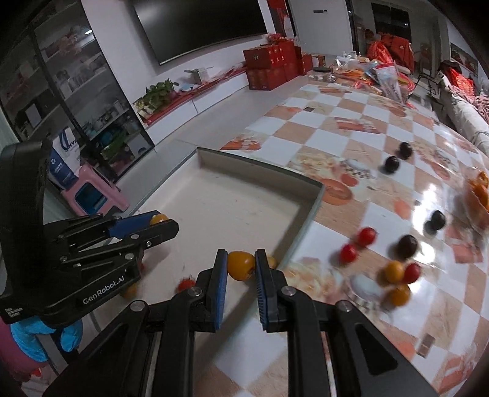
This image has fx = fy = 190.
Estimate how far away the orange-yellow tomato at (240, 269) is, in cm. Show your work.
Actual size ≈ 1.9 cm
Endpoints: (239, 281), (242, 251)
Size in the image = √((242 - 239)² + (281 - 251)²) = 30 px
Depth = focal length × actual size / size in the image = 190 × 1.9 / 30 = 12.0 cm
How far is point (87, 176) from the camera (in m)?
0.919
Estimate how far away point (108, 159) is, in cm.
129.4
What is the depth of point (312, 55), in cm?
214.4
